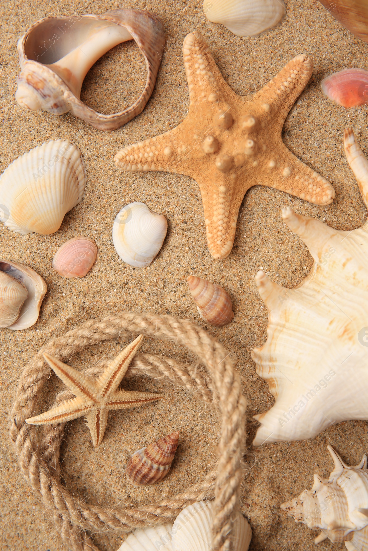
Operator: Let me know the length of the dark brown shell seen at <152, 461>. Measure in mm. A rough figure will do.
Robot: Best guess, 33 mm.
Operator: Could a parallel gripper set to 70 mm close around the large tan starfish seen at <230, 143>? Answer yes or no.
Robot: no
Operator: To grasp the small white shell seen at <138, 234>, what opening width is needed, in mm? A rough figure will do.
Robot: About 27 mm across.
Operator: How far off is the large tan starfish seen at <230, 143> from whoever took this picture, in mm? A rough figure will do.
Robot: 200 mm.
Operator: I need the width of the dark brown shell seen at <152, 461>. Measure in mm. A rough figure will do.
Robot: Something like 17 mm.
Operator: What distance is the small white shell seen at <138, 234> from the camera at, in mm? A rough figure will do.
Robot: 205 mm.
